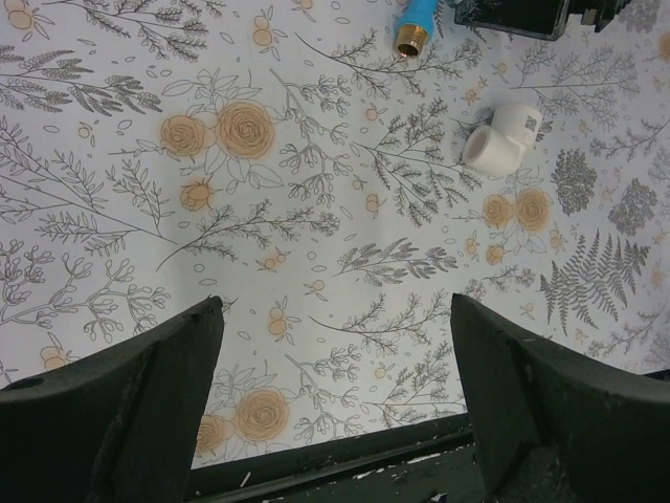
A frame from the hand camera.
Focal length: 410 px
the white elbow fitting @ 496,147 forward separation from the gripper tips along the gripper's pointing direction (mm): 185
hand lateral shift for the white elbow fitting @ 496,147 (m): right: 0.12
